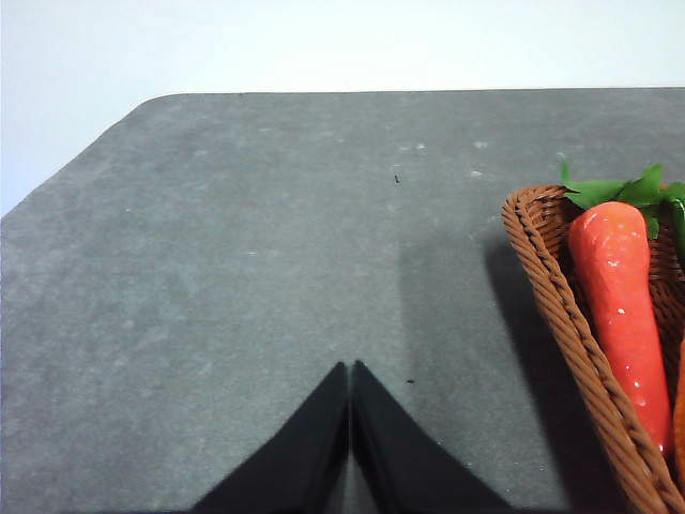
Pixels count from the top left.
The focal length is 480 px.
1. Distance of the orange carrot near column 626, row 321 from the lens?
9.5 in
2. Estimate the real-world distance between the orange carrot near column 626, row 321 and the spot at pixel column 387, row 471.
8.2 in
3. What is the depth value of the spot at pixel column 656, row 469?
6.0 in
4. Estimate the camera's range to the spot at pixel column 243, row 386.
10.7 in
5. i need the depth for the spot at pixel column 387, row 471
3.0 in
